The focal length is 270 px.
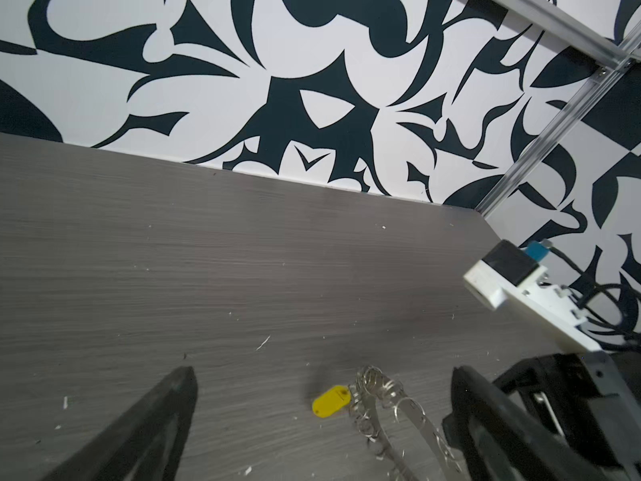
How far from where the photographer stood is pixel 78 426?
0.798 feet

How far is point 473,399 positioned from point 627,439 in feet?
0.430

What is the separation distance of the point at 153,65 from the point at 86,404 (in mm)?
442

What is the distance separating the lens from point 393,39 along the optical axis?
473 mm

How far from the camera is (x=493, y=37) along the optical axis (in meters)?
0.505

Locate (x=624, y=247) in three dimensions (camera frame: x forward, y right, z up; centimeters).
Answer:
(57.2, 64.8, -1.3)

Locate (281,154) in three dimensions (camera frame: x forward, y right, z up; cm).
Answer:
(58.1, -8.5, 17.6)

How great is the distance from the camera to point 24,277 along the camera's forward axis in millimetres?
300

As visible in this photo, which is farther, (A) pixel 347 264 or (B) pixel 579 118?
(B) pixel 579 118

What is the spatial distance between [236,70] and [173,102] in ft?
0.408

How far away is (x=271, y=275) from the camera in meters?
0.415

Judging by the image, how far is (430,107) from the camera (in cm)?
58.2

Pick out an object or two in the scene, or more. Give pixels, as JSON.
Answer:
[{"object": "small yellow tag", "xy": [331, 401]}]

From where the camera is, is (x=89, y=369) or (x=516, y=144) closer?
(x=89, y=369)

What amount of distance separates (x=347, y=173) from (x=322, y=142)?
105 mm

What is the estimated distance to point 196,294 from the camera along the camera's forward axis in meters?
0.355

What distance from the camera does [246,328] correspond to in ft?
1.145

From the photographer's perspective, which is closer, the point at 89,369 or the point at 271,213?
the point at 89,369
